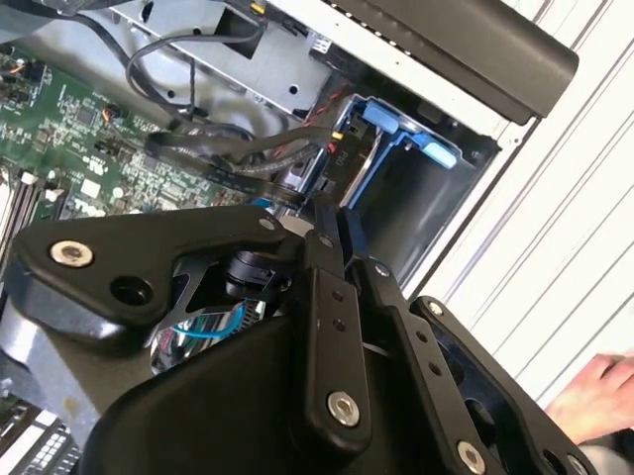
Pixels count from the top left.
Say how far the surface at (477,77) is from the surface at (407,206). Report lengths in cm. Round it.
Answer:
10 cm
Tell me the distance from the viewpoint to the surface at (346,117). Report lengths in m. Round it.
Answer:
0.18 m
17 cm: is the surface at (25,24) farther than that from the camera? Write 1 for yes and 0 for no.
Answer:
1
